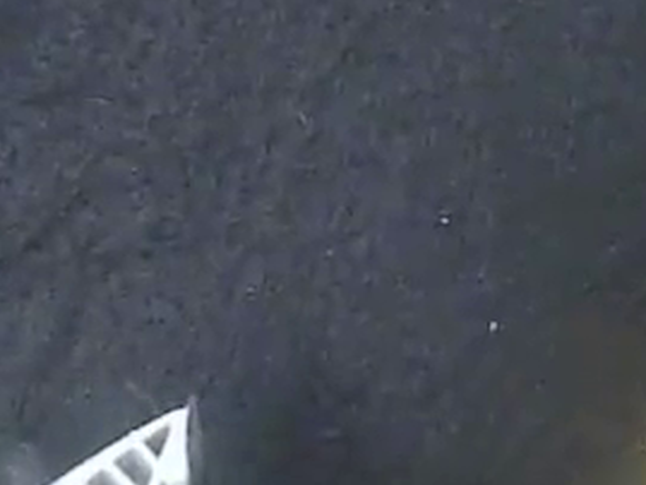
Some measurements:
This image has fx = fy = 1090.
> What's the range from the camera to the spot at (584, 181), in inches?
About 7 inches from the camera.
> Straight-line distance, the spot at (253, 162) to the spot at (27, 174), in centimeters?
Straight line: 3 centimeters.
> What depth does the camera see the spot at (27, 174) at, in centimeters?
Looks like 16 centimeters.
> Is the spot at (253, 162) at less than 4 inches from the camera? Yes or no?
No
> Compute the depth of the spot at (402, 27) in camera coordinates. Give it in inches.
I'd say 7 inches.
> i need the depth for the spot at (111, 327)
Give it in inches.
Its depth is about 6 inches.
